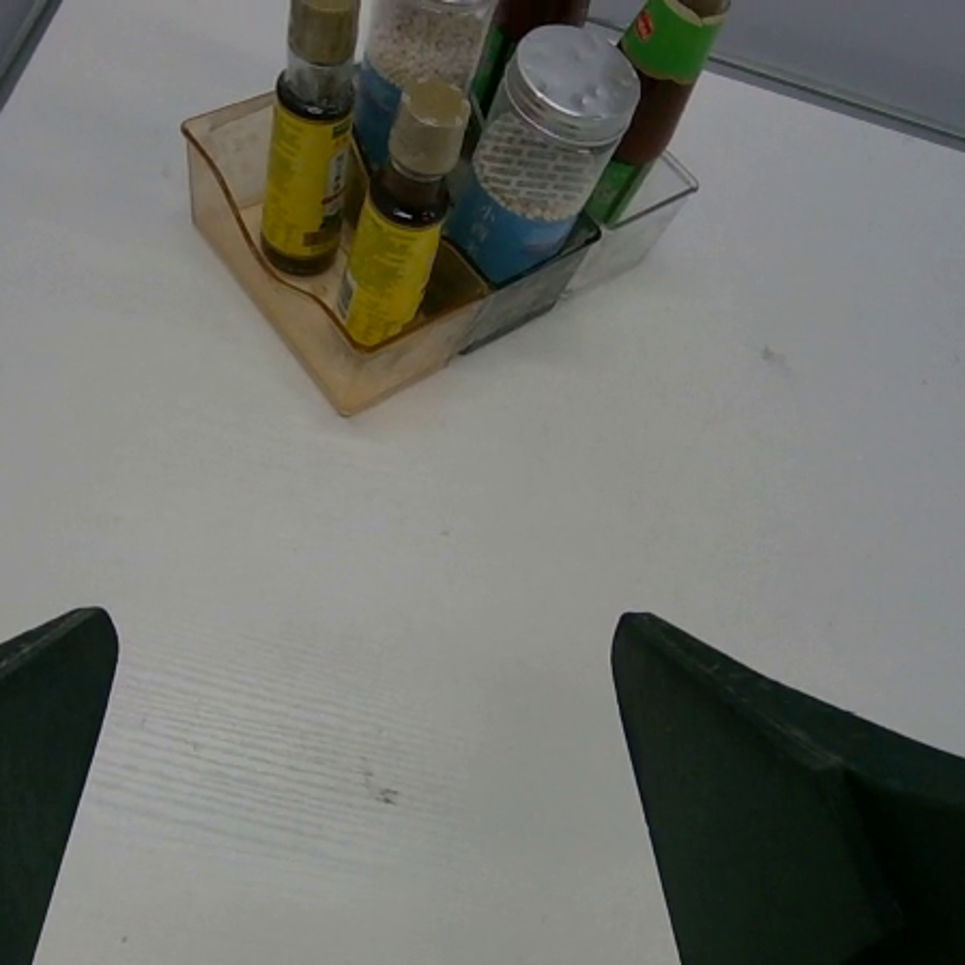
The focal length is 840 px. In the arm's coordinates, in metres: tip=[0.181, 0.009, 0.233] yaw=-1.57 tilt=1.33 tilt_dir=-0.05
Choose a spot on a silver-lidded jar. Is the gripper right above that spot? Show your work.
Silver-lidded jar: at (559, 119)
Where the gripper would land: (276, 795)
Error right in the picture ~ 0.088 m
Error up in the picture ~ 0.248 m
Picture right, in the arm's axes = (cos(yaw), sin(yaw)) = (cos(-1.57), sin(-1.57)) = (0.001, -1.000)
Picture up, in the arm's axes = (-sin(yaw), cos(yaw)) = (1.000, 0.001)
Move = error right * picture right + error up * picture up = 0.088 * (0.001, -1.000) + 0.248 * (1.000, 0.001) = (0.248, -0.088) m
Target = tip + move = (0.181, 0.009) + (0.248, -0.088) = (0.429, -0.079) m
Length of the move = sqrt(0.248**2 + (-0.088)**2) = 0.263 m
Lined up (within 0.02 m)? 0.263 >= 0.02, so no
